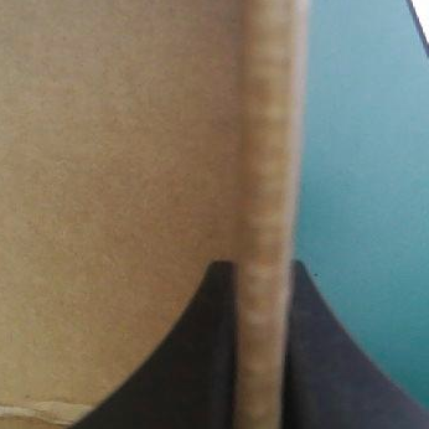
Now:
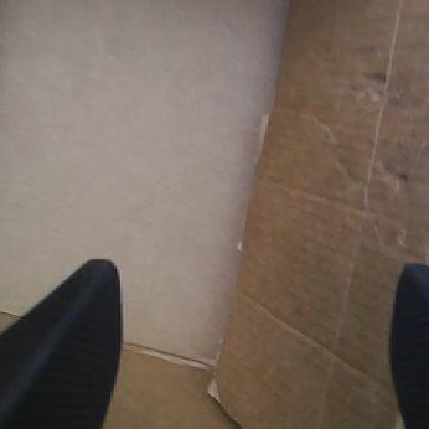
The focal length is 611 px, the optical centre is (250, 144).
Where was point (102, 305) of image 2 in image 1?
on the gripper
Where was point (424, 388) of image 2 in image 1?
on the gripper
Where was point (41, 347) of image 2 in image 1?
on the gripper
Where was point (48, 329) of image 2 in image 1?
on the gripper
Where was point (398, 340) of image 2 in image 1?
on the gripper
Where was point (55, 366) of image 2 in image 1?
on the gripper
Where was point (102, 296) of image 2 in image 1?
on the gripper
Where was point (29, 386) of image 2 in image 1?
on the gripper
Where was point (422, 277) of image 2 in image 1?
on the gripper
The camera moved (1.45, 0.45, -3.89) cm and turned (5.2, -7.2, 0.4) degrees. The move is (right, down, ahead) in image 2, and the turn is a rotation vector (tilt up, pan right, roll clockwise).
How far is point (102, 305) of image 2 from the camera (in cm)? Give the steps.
Same point in image 1: it moves with the camera, so can't triangulate
Depth ~ 10.6 cm
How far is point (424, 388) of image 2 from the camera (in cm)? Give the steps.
Same point in image 1: it moves with the camera, so can't triangulate
Depth ~ 10.3 cm
